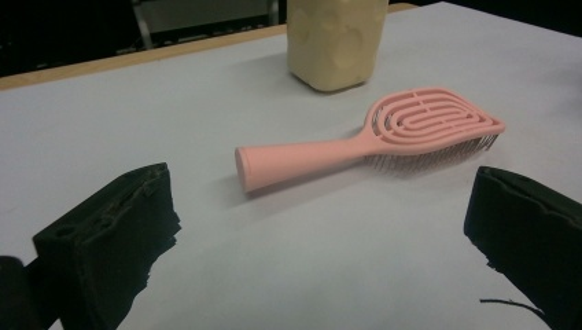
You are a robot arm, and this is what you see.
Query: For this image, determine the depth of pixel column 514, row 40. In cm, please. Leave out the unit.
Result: 46.6
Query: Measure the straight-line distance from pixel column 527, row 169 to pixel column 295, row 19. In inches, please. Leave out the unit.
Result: 9.9
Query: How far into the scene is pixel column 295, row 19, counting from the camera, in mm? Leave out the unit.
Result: 306
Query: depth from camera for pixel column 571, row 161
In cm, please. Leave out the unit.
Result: 25.2
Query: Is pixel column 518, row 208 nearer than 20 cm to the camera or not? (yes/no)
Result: yes
